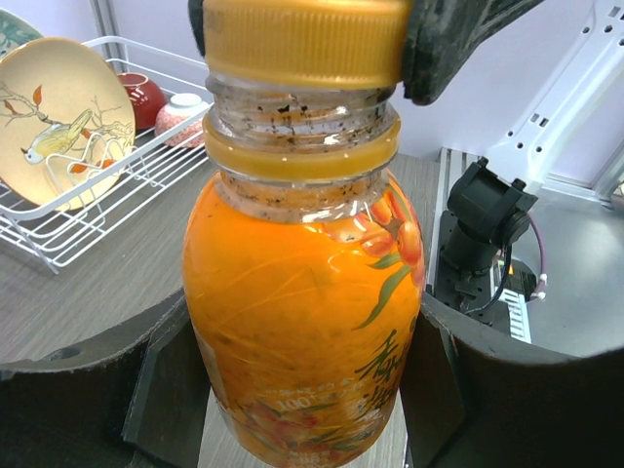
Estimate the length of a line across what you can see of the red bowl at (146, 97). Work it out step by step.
Real span ~ 9.1 cm
Opposite edges: (137, 73), (154, 123)
Apparent span = sqrt((154 - 137)**2 + (123 - 73)**2) = 53 px
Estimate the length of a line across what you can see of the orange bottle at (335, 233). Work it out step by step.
Real span ~ 5.4 cm
Opposite edges: (186, 233), (419, 233)
Apparent span = 419 - 186 = 233 px
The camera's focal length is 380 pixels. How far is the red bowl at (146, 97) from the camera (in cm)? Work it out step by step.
Depth = focal length * real span / apparent span = 380 * 9.1 / 53 = 65.2 cm
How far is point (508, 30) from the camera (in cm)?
59.4
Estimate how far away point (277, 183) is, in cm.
7.1
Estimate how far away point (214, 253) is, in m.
0.079
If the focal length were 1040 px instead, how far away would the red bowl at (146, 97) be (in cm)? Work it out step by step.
Depth = focal length * real span / apparent span = 1040 * 9.1 / 53 = 178.6 cm
